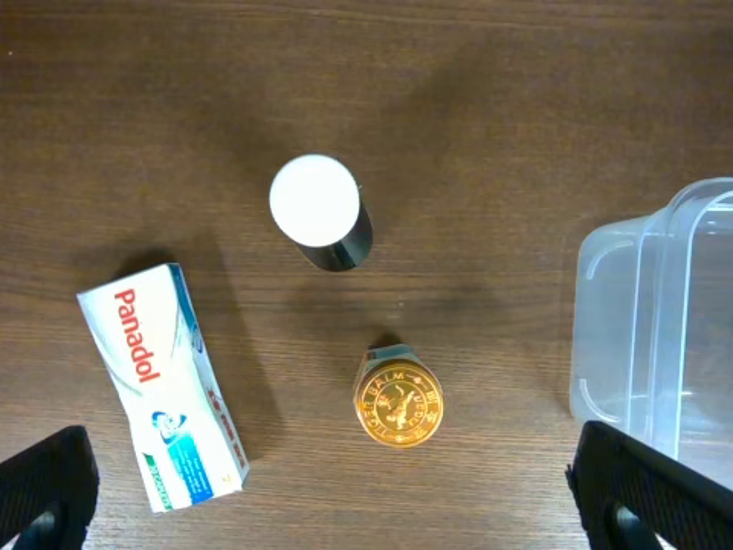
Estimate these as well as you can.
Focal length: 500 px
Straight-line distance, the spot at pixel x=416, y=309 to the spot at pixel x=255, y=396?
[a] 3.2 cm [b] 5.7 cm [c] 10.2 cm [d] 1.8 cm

c

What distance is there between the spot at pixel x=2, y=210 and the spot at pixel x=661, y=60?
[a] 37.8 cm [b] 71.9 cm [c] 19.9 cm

a

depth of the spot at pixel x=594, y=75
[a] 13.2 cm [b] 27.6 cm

b

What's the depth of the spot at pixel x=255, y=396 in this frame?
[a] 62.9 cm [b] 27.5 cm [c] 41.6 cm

b

